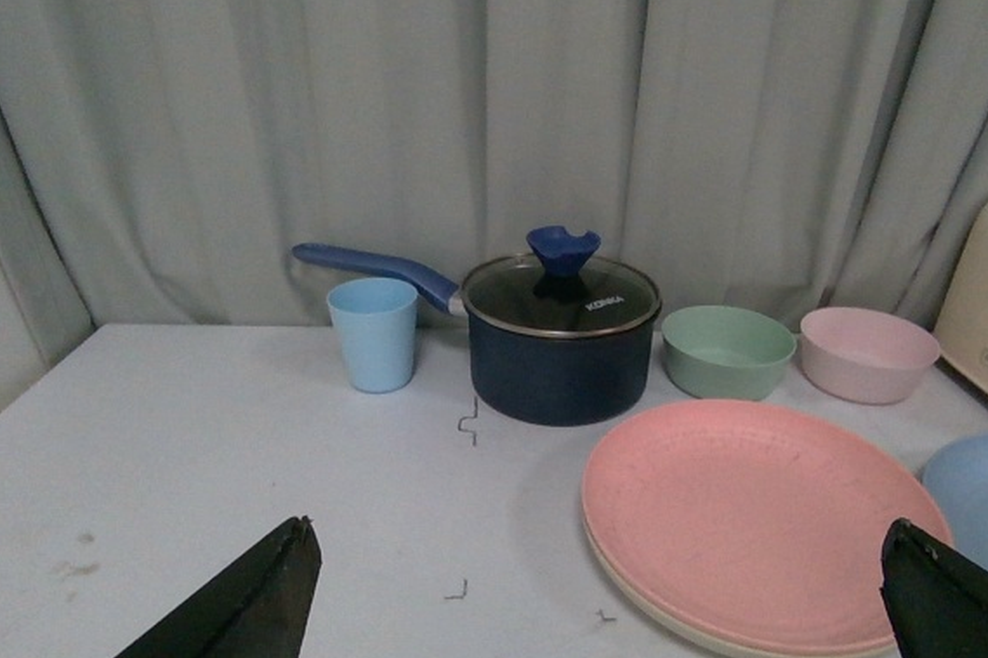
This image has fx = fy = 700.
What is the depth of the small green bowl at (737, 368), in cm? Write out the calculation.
Actual size ≈ 11.3 cm
Edge pixels: (664, 348), (790, 356)
Apparent size = √((790 − 664)² + (356 − 348)²) = 126 px
Distance = focal length × actual size / apparent size = 700 × 11.3 / 126 = 62.8 cm
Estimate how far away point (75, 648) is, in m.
0.386
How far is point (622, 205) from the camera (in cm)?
63.2
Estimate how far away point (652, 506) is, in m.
0.475
